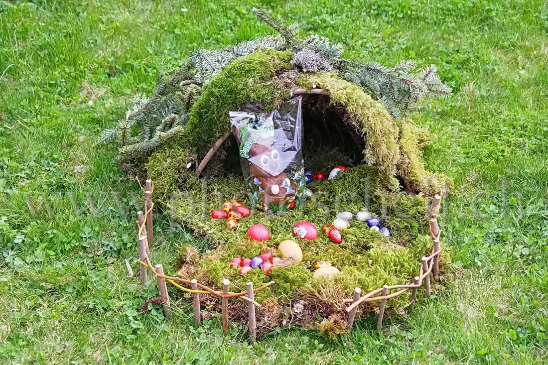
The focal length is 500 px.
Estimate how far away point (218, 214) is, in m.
3.820
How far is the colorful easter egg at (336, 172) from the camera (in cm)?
417.2
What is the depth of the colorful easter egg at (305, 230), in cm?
363.5
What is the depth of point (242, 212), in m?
3.865
